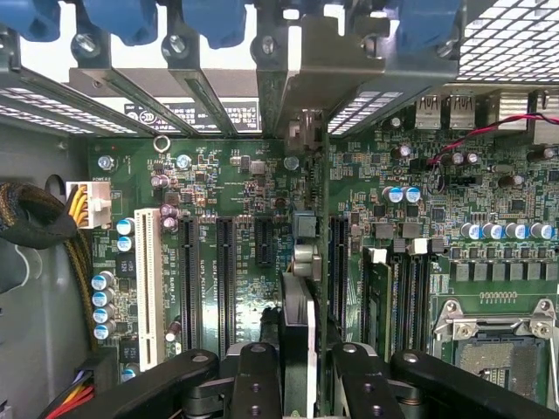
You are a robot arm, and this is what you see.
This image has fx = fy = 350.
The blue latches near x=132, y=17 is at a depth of 0.067 m.
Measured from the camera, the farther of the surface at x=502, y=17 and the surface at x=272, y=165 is the surface at x=272, y=165.
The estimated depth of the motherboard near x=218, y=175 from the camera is 0.188 m.
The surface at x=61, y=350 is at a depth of 0.172 m.
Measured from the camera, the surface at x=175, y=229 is 0.187 m away.
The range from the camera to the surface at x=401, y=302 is 0.194 m.
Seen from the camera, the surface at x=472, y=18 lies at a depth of 0.089 m.
